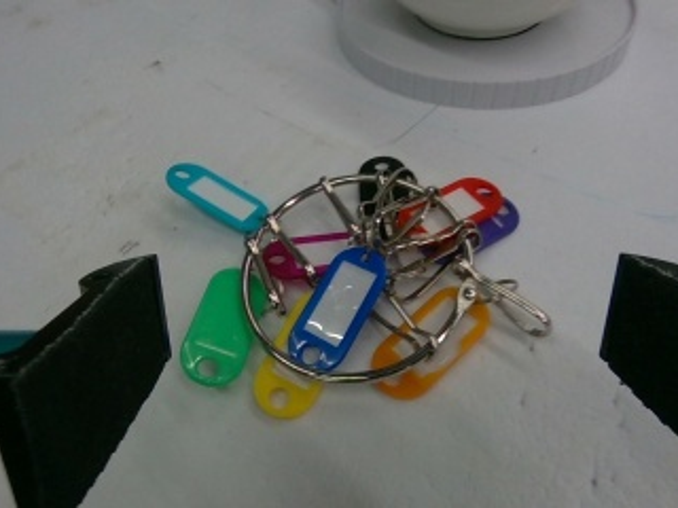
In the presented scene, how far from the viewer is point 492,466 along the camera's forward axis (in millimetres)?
135

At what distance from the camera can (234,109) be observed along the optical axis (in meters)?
0.248

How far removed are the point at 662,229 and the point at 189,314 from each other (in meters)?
0.186

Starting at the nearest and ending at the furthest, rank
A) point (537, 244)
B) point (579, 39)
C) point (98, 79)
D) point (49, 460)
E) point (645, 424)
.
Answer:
point (49, 460) → point (645, 424) → point (537, 244) → point (579, 39) → point (98, 79)

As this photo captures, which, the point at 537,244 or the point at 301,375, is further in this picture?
the point at 537,244

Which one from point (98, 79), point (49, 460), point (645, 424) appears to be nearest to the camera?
point (49, 460)

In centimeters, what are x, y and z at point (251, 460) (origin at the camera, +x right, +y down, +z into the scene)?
(-2.7, 6.4, 14.2)

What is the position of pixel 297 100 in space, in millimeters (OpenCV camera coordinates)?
(-22, -83, 247)

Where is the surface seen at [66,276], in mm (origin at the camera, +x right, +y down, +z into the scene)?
(-113, 9, 190)

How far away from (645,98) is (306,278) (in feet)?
0.629

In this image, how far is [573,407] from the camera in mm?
143

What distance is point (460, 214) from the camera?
180 millimetres

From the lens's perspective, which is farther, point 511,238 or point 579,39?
point 579,39

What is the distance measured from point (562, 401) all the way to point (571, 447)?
0.55 inches

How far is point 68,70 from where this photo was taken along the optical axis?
0.941ft

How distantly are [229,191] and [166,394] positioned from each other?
0.085 meters

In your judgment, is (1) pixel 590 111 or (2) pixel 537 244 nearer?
(2) pixel 537 244

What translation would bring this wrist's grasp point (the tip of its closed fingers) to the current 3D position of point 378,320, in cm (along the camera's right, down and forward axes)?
(0.6, 1.7, 5.0)

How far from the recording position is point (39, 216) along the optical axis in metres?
0.212

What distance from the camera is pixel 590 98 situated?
0.229 m

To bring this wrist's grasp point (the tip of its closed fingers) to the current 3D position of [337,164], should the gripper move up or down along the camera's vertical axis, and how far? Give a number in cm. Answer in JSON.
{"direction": "up", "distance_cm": 4.9}

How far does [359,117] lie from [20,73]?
0.740 ft

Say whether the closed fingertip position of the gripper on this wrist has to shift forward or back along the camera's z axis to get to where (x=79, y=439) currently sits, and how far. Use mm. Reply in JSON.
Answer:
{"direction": "back", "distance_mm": 49}

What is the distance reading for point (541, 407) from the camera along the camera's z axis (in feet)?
0.473

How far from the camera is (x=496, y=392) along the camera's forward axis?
0.486 ft

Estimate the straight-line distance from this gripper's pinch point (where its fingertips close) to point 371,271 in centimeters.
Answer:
4.8

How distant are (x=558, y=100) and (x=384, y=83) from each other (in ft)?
0.289
